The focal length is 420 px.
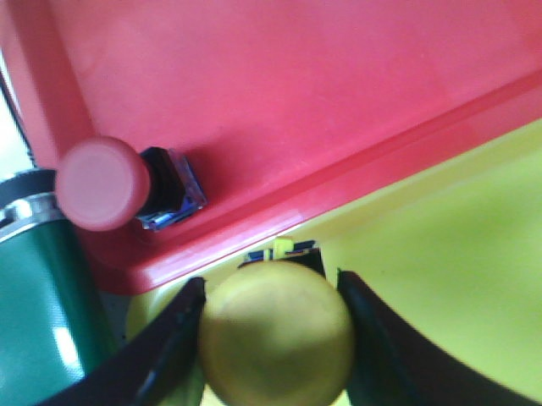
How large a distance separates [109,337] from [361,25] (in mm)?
202

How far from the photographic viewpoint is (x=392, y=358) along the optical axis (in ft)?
0.237

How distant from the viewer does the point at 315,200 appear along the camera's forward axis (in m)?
0.196

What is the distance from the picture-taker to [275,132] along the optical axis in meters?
0.234

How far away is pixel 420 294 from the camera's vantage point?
214 millimetres

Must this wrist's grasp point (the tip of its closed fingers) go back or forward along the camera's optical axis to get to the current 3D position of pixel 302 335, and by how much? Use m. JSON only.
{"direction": "back", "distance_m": 0.025}

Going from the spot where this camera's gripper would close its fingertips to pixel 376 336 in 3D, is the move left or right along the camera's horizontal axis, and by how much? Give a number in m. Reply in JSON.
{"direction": "right", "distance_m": 0.018}

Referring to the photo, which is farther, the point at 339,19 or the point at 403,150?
the point at 339,19

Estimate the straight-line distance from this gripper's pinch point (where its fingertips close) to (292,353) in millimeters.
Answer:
26

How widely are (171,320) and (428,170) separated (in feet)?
0.463

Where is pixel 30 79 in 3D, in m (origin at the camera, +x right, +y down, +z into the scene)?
(-0.134, -0.064, 0.238)

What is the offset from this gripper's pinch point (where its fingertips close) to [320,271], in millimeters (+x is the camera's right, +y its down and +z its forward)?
(12, -10, 0)

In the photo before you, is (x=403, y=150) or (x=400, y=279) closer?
(x=403, y=150)

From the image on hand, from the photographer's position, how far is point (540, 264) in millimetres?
205

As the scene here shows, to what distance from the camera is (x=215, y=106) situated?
0.243 metres

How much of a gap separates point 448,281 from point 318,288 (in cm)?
14.3

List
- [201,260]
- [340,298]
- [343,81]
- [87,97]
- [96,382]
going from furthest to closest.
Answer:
[87,97] > [343,81] > [201,260] > [340,298] > [96,382]

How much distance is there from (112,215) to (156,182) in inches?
1.12

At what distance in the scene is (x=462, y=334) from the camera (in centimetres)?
20.9

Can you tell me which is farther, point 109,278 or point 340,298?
point 109,278

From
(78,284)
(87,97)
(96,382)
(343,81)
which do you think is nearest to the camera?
(96,382)

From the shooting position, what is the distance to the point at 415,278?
0.215m

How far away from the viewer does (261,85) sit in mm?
238

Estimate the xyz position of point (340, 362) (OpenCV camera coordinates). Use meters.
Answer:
(0.015, 0.036, 0.090)

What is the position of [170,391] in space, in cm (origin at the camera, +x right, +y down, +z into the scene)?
(-1.7, 3.4, 7.1)

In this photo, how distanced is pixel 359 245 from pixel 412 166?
0.054 meters

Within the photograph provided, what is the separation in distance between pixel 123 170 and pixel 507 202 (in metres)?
0.182
